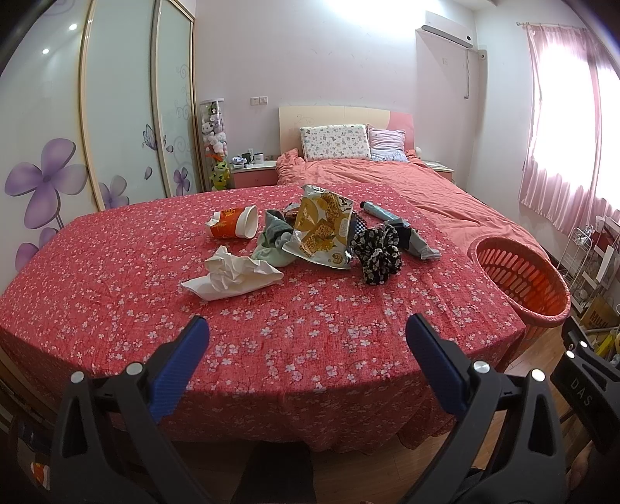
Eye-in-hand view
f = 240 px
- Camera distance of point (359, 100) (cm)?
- 210.7 cm
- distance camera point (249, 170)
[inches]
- 80.4 in
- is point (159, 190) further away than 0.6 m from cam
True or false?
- true
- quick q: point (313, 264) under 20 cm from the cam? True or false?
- false
